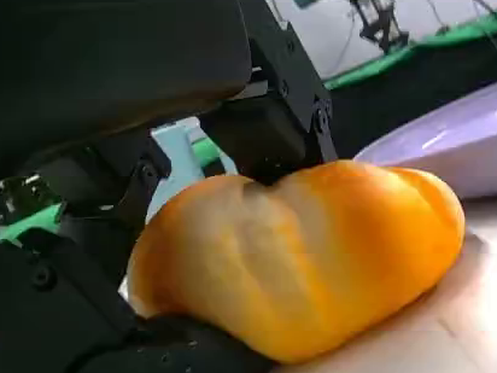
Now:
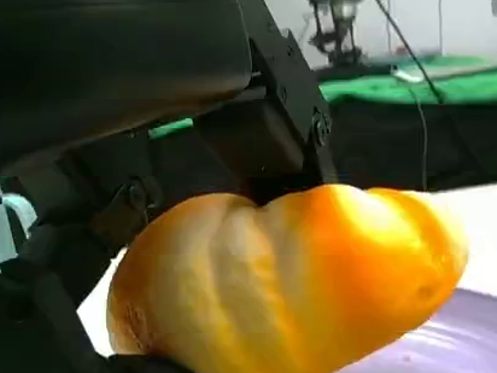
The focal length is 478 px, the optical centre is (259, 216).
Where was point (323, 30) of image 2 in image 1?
[369, 22]
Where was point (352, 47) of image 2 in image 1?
[399, 33]
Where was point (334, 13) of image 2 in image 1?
[376, 5]
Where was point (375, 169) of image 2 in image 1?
hidden
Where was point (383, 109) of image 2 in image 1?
[455, 50]
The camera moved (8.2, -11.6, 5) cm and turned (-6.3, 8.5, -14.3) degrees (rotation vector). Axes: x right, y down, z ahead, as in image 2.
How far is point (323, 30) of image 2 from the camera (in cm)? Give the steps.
In image 1: (369, 22)
Lens distortion: small
Corrected for the turn = (369, 22) rotated by (6.3, -8.5, 14.3) degrees = (352, -9)
Shift in y = -9 − 30 = -39 px
Pixels from centre = -9 − 216 = -225 px
Depth = (focal length × move down − pixels from centre × move ahead) ÷ shift = (478 × (-11.6) − (-225) × 5) ÷ (-39) = (-5544.8 − (-1125)) ÷ (-39) = -4419.8 ÷ (-39) = 113.3 cm
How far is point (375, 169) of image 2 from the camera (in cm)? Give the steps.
In image 1: hidden, so can't triangulate
Depth by eye ≈ 74.8 cm
